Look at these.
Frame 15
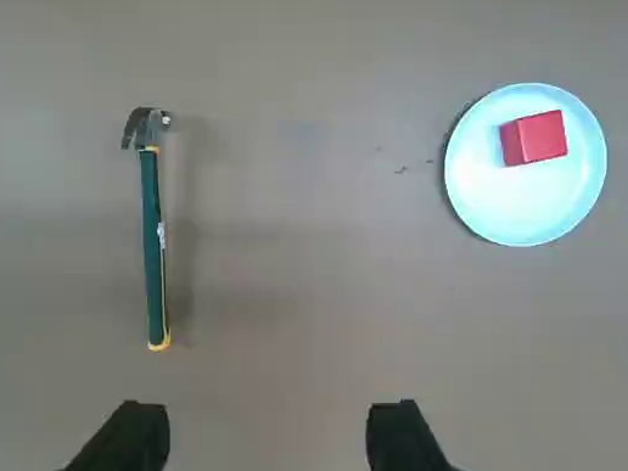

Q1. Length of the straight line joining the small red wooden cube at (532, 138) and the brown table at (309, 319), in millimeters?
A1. About 324 millimetres.

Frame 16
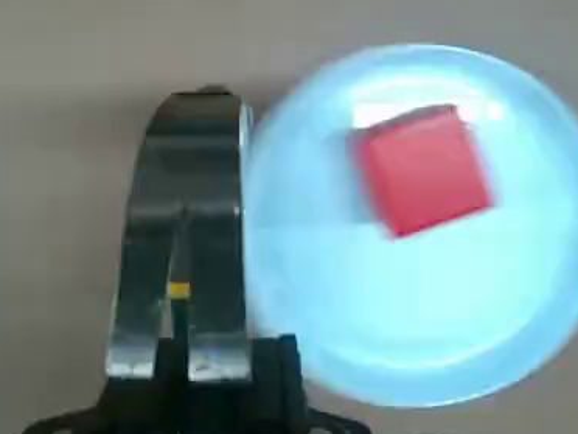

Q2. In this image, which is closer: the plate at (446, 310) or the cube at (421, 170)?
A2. The cube.

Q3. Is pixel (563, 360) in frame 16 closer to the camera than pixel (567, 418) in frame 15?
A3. Yes.

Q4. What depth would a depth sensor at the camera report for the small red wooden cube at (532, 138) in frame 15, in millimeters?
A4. About 517 millimetres.

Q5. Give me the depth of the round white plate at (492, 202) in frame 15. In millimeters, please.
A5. About 563 millimetres.

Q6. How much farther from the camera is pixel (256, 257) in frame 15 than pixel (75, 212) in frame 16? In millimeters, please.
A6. 251 millimetres.

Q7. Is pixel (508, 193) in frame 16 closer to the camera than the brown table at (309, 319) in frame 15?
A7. Yes.

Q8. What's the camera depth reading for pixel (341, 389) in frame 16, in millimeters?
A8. About 324 millimetres.

